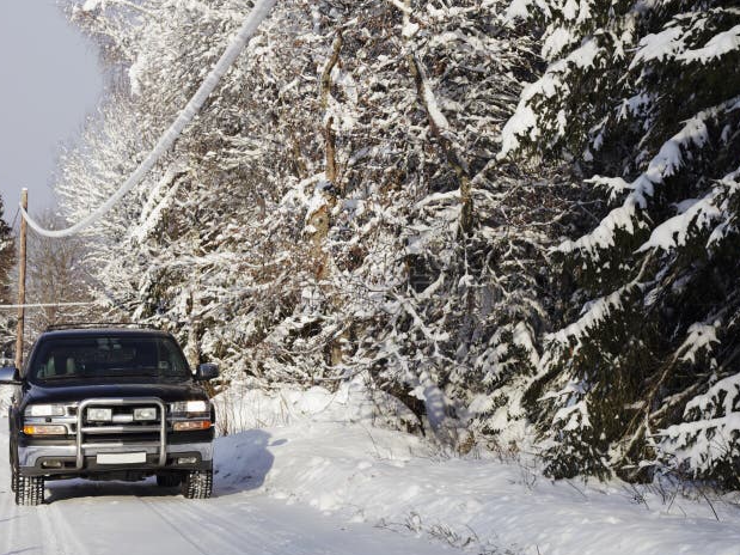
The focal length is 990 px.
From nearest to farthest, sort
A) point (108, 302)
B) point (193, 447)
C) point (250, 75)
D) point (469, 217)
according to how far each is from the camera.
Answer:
point (193, 447) < point (469, 217) < point (250, 75) < point (108, 302)

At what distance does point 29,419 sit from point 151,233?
56.8 feet

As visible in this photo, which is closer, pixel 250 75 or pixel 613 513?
pixel 613 513

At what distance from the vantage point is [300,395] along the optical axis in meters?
18.4

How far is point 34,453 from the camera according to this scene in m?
10.6

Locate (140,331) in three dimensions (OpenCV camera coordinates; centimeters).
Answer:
(-298, 71, 1289)

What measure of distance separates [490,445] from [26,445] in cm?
648

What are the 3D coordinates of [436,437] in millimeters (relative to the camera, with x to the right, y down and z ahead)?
(1045, 2492, 15482)

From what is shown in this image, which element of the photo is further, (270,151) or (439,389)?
(270,151)

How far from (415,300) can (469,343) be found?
1.35m

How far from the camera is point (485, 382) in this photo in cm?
1428

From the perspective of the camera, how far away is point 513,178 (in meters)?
14.7

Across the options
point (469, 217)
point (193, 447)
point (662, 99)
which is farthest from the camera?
point (469, 217)

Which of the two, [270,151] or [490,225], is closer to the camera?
[490,225]

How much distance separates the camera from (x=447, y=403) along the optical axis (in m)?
15.3

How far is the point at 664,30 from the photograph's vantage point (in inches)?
328

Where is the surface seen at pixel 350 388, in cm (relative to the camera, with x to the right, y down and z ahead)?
(-32, 185, 1658)

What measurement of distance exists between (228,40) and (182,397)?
11.4m

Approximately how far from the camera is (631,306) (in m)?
9.18

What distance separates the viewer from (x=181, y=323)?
28123 mm

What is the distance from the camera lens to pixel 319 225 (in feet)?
60.2

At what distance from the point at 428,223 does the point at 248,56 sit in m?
7.55

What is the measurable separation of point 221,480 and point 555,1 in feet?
27.3
